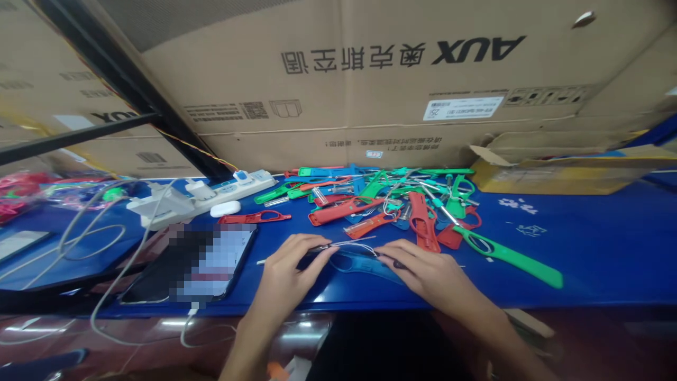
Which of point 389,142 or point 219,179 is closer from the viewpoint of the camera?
point 389,142

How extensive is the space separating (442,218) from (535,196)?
24.3cm

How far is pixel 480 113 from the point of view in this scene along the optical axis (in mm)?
360

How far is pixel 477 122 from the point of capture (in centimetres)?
38.0

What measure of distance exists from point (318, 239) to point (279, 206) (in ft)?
0.653

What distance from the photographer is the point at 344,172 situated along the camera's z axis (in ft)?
1.450

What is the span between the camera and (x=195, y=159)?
0.437m

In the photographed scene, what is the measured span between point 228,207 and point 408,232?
397 millimetres

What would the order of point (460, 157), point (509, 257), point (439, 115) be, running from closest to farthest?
point (509, 257), point (439, 115), point (460, 157)

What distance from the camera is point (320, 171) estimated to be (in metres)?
0.447

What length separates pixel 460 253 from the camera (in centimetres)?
28.5

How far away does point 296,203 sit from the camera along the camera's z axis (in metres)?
0.408

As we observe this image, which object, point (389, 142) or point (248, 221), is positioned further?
point (389, 142)

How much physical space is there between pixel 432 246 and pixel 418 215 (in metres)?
0.074

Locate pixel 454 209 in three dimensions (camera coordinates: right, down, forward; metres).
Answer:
(0.230, 0.052, 0.354)

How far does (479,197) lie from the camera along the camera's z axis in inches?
16.05

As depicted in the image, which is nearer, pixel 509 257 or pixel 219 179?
pixel 509 257

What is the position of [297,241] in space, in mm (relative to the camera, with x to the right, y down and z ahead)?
(-62, 91, 228)

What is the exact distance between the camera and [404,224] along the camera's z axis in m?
0.336

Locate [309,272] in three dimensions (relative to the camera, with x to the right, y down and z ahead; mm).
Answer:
(-45, 140, 220)

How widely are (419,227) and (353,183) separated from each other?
7.50 inches

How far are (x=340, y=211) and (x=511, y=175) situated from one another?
38.6 cm

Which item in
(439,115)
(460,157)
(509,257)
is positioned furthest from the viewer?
(460,157)
